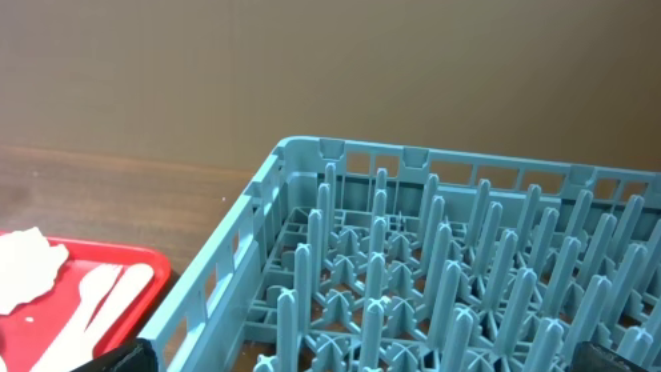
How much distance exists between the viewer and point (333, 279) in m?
0.386

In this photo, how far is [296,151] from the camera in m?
0.483

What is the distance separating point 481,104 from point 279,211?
30.6 cm

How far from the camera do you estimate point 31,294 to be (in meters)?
0.374

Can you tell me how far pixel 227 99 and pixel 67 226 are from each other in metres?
0.248

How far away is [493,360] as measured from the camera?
1.031 ft

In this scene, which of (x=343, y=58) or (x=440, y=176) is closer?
(x=440, y=176)

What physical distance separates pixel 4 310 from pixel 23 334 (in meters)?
0.036

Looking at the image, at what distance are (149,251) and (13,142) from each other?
1.378 ft

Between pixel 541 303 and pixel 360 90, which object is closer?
pixel 541 303

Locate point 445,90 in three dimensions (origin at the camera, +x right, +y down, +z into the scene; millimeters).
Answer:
(151, -125, 558)

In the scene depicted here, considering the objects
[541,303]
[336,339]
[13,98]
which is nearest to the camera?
[336,339]

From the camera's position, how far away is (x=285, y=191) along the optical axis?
0.470m

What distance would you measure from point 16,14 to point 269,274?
0.513 metres

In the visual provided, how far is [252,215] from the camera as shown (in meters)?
0.361

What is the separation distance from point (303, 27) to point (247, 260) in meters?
0.338

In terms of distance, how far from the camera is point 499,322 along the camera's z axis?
0.352 meters

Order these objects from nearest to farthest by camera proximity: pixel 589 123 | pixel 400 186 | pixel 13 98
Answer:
pixel 400 186 < pixel 589 123 < pixel 13 98

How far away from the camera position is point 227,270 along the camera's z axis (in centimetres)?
30.6

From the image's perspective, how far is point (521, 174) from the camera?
1.534 feet

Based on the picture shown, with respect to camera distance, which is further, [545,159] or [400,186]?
[545,159]

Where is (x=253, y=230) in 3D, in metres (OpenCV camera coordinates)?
(-0.062, 0.037, 0.361)

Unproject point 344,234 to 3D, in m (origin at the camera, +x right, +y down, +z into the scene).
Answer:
(0.015, 0.049, 0.436)
